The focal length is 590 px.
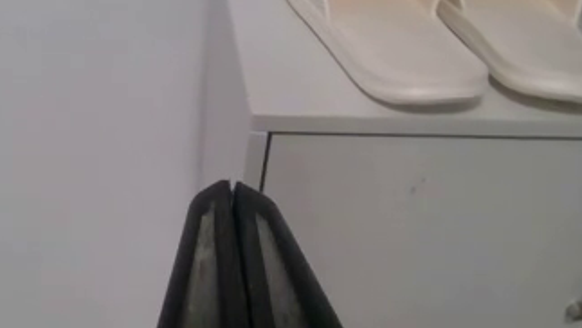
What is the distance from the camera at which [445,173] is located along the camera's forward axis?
0.288 metres

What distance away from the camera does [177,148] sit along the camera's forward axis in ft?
1.757

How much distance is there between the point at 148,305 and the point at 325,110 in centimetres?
46.4

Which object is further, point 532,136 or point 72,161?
point 72,161

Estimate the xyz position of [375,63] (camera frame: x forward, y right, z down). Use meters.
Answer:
(0.276, 0.035, -0.043)

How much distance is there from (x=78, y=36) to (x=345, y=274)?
29.8cm

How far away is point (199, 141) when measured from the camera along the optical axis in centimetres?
53.3

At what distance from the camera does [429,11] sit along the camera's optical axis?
1.075ft

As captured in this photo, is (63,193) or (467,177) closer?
(467,177)

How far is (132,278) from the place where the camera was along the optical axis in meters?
0.616

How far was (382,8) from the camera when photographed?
0.327 metres

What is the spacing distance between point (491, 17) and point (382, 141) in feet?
0.362

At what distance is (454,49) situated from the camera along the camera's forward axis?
295 mm

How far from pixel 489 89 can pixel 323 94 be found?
0.079 metres

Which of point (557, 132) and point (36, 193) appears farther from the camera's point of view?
point (36, 193)

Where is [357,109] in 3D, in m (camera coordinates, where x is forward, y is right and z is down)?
(0.262, 0.026, -0.023)

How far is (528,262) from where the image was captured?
338 millimetres

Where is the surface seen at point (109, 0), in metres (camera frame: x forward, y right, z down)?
(0.458, -0.143, -0.128)

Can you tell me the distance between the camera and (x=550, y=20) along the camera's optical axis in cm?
34.5

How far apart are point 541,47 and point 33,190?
43.2cm

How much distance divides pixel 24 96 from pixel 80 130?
5.6 centimetres
